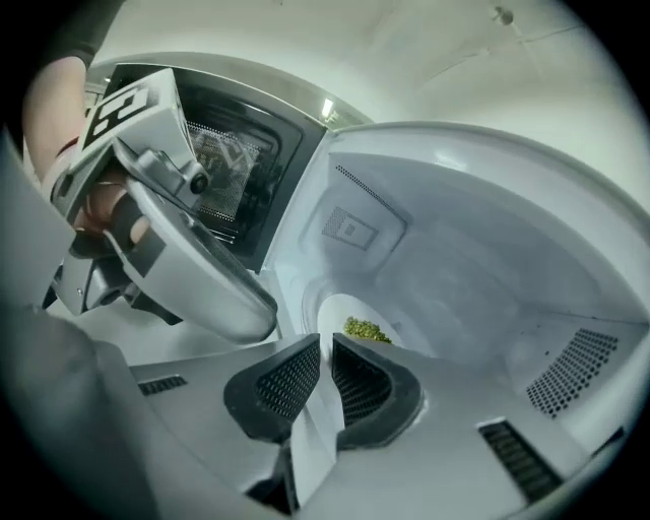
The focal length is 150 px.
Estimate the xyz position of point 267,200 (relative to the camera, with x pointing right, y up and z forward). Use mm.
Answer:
(-78, 77, 193)

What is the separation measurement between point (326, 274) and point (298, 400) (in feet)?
0.723

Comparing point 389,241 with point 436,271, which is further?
point 389,241

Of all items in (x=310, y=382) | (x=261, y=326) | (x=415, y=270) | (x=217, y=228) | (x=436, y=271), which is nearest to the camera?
(x=261, y=326)

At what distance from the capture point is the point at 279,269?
22.3cm

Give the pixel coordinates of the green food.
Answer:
[366,330]

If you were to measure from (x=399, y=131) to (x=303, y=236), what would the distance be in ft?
0.599

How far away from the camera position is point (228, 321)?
61mm

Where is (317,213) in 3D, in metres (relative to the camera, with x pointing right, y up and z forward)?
(-0.013, 0.069, 0.235)

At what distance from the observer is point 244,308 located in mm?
63

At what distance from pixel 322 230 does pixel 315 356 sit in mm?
208

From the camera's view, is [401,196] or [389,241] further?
[389,241]

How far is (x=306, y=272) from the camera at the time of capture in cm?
26.1

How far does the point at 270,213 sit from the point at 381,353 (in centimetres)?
20.2

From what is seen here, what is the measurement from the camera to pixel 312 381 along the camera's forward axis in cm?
9.4

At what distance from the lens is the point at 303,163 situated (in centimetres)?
17.9

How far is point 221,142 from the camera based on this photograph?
0.144 meters

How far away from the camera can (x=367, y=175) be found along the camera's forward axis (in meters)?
0.175
